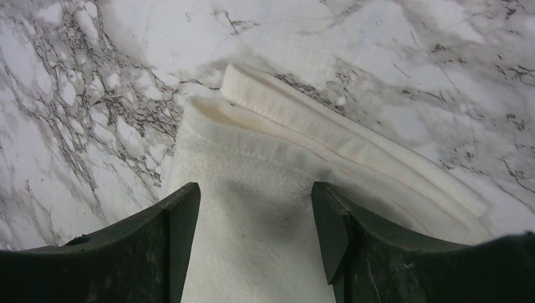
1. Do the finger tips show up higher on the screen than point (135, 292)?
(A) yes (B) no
(A) yes
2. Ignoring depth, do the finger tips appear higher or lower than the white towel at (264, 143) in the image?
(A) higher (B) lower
(B) lower
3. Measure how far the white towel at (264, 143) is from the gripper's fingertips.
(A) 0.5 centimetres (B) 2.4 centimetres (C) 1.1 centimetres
(B) 2.4 centimetres
